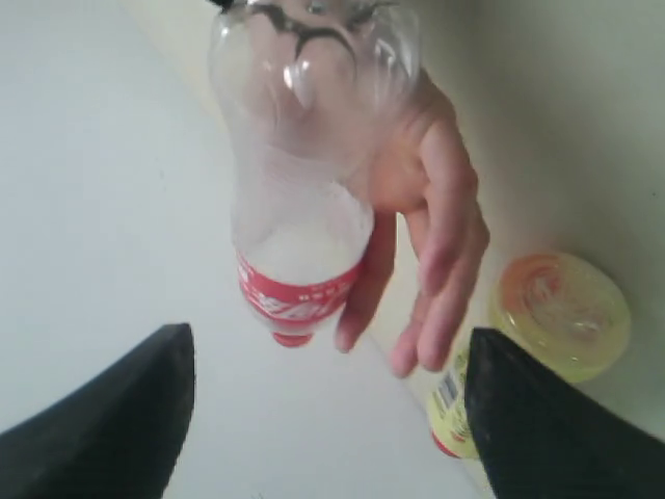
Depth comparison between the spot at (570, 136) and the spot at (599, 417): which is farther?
spot at (570, 136)
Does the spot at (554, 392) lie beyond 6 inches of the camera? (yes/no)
No.
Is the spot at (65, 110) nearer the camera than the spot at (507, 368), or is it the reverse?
spot at (507, 368)
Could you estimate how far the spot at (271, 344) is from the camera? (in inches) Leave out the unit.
18.9
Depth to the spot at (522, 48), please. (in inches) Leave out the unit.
9.2
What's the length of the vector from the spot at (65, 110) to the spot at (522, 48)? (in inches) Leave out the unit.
17.8
